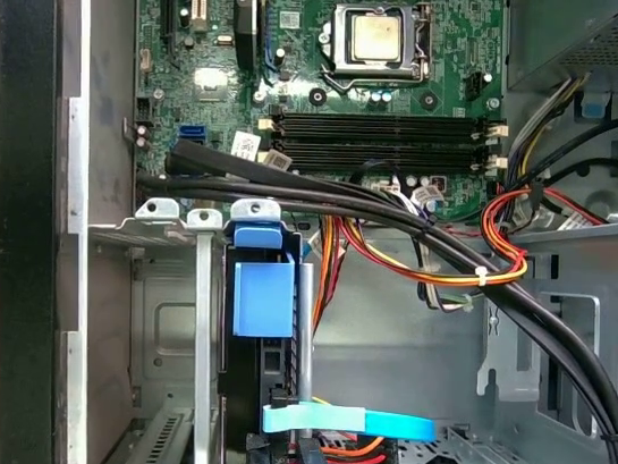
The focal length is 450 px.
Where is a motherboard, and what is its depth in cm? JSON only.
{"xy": [321, 87], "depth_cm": 29.7}
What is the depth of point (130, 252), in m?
0.30
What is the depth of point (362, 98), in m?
0.30
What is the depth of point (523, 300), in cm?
21.4
